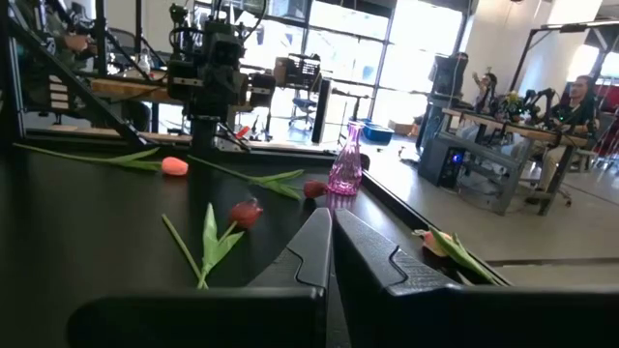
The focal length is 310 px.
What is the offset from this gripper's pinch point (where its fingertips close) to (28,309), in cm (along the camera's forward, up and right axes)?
(16.0, -10.1, -25.1)

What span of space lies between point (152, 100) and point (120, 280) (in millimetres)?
1500

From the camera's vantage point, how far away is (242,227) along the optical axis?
0.452 meters

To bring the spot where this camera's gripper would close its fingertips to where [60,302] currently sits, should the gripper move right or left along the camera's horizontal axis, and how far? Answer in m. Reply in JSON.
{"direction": "left", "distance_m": 0.233}

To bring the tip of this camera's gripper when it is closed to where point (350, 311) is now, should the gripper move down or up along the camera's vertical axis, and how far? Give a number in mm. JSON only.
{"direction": "down", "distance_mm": 19}

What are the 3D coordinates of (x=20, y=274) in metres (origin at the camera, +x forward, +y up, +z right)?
(0.304, -0.100, -0.279)

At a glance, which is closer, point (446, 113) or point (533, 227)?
point (533, 227)

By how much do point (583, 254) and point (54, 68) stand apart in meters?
3.294

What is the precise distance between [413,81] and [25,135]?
5039 mm

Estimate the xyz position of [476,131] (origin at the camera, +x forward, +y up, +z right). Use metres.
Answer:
(3.553, 0.445, 1.917)

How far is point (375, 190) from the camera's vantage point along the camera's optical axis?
680 millimetres

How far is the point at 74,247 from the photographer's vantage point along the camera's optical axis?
35.2 cm

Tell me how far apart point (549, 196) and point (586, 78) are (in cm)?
119.1

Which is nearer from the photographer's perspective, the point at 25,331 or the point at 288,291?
the point at 288,291

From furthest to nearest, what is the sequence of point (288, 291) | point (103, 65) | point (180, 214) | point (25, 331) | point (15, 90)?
point (103, 65) → point (15, 90) → point (180, 214) → point (25, 331) → point (288, 291)

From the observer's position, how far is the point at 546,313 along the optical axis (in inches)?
1.38

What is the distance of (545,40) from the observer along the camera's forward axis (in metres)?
3.485

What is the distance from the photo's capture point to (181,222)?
17.31 inches

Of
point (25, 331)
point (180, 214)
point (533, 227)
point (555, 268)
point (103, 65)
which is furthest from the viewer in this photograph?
point (533, 227)

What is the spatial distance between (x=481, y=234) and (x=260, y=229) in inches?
99.86

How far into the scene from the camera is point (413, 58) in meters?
4.849

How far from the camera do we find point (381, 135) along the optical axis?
15.327ft

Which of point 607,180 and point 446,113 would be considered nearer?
point 446,113

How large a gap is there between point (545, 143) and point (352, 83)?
8.567 feet

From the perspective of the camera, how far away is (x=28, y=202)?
0.426m

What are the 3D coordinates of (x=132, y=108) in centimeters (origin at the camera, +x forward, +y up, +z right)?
(179.2, 35.7, -99.8)

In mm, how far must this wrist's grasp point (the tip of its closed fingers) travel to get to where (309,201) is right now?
480
